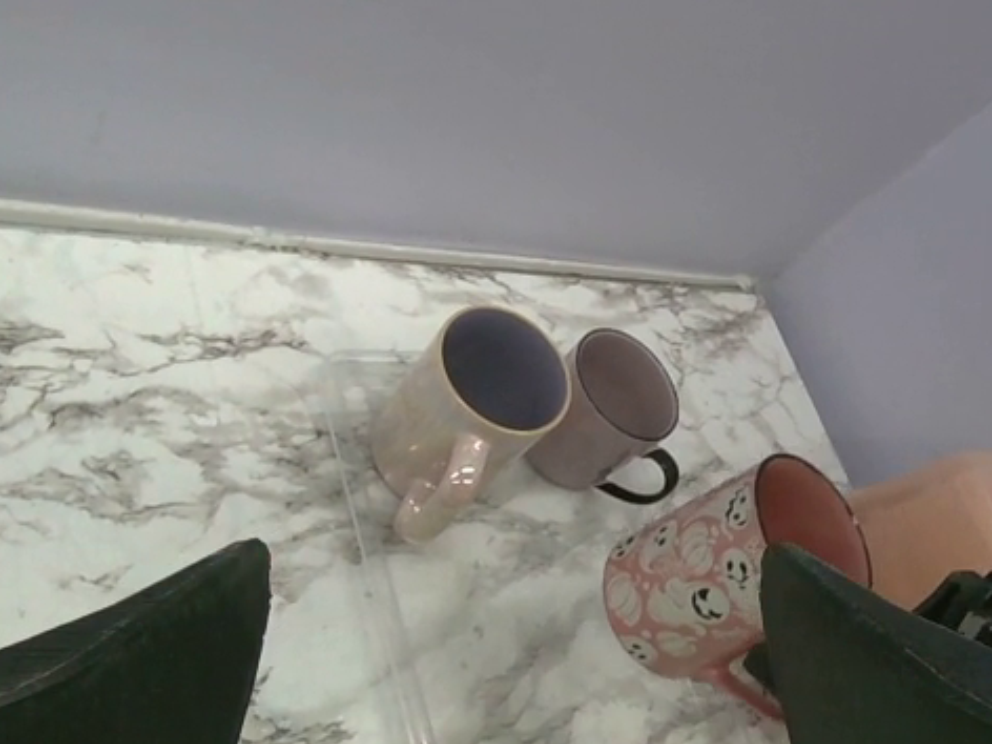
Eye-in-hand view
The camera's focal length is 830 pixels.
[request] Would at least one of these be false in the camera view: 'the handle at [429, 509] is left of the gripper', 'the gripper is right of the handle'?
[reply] No.
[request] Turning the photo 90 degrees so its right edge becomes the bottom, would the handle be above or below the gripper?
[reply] Above.
